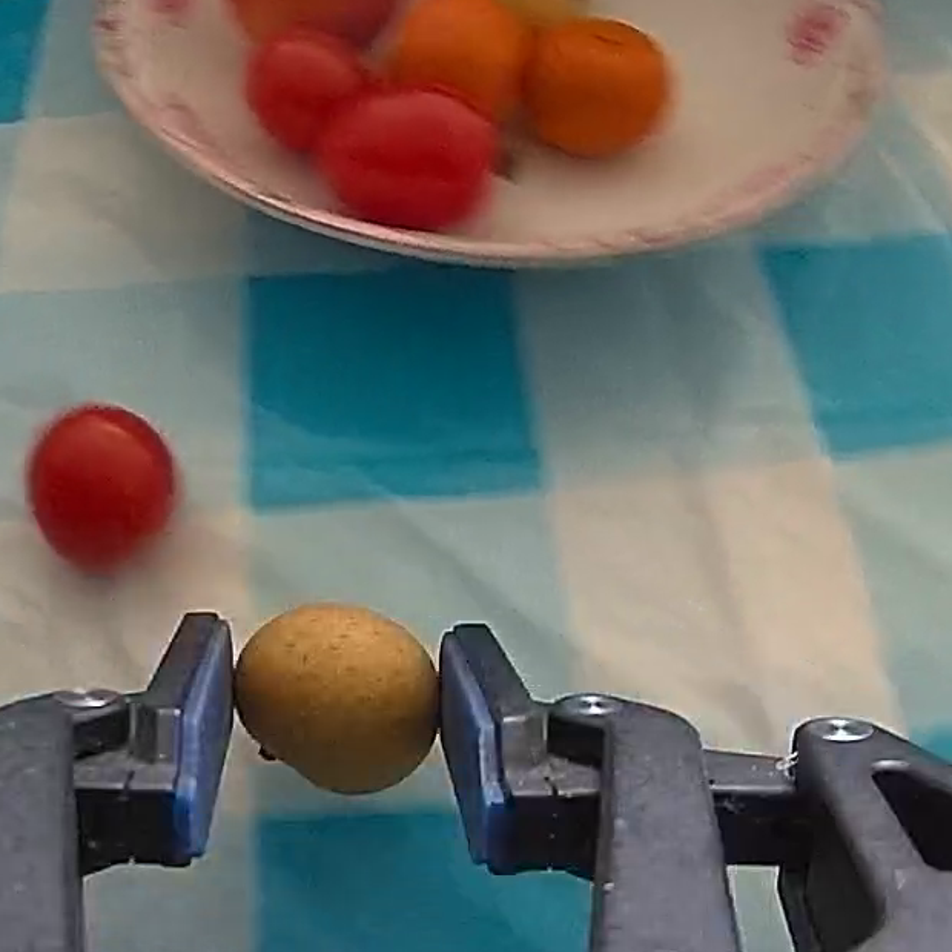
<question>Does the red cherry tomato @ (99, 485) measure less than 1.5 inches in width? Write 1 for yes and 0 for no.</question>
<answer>1</answer>
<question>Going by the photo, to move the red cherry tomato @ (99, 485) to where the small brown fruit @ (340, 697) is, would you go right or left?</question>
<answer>right</answer>
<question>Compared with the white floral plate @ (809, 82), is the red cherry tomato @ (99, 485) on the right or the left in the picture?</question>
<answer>left</answer>
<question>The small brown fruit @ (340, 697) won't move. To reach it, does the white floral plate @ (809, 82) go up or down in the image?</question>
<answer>down</answer>
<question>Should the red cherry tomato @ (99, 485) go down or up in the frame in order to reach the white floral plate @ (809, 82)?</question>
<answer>up</answer>
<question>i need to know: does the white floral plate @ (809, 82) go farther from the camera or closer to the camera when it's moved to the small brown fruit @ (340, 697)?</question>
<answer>closer</answer>
